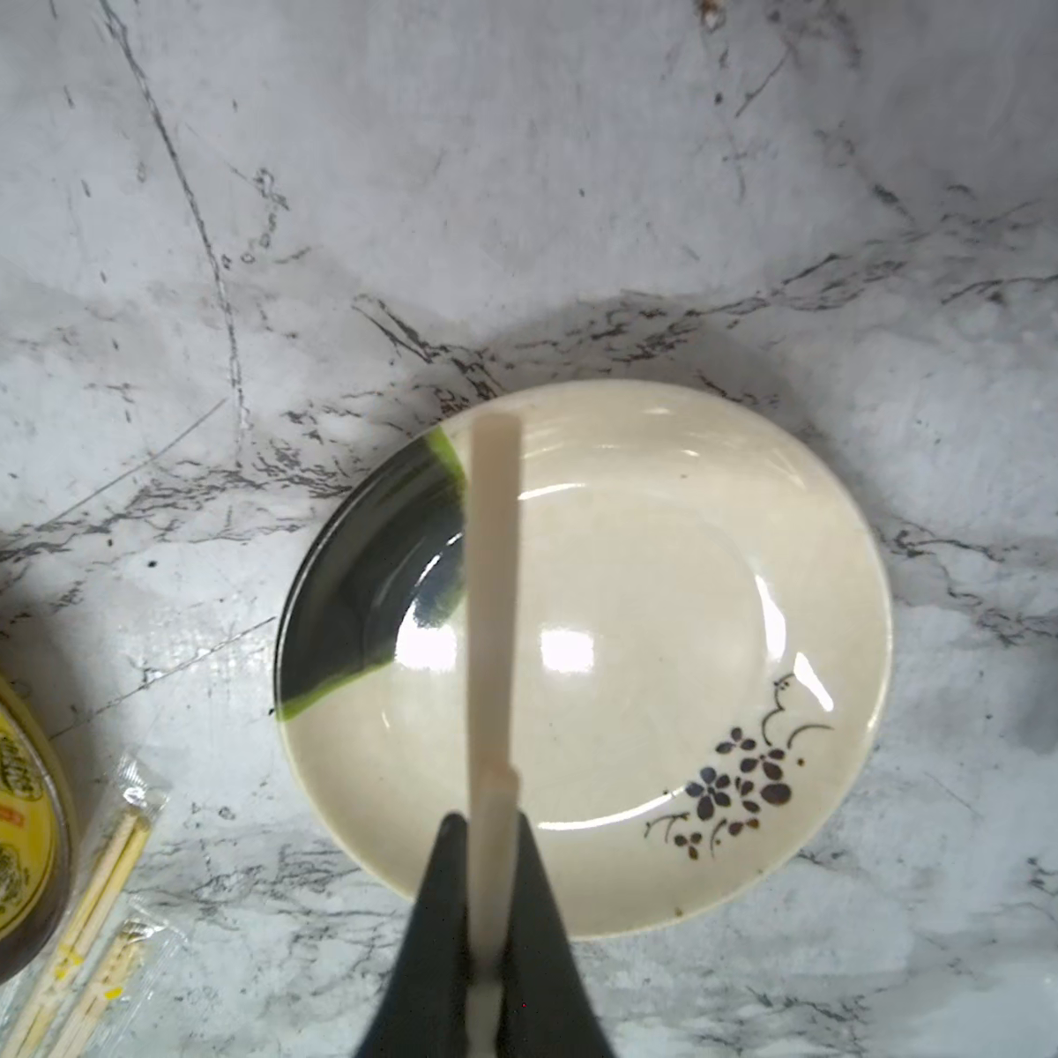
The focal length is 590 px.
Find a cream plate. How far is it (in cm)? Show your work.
Location: (667, 549)
Endpoints: (294, 580), (877, 723)
Apparent size = √((877 - 294)² + (723 - 580)²) = 600 px
True size ≈ 15.0 cm
Distance from the camera = focal length · true size / apparent size = 590 · 15.0 / 600 = 14.8 cm
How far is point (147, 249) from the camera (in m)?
0.130
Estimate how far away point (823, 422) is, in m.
0.145
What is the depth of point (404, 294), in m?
0.134
